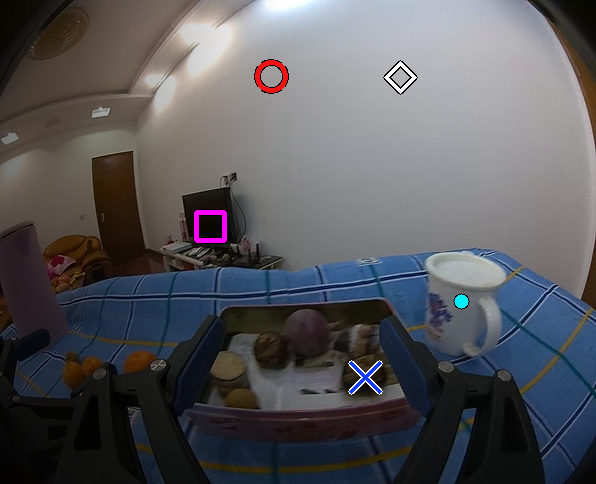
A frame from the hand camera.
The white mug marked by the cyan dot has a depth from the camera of 0.6 ft.
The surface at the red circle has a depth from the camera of 4.1 ft.
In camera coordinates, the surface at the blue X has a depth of 0.6 ft.
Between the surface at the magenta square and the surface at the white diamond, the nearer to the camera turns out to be the surface at the white diamond.
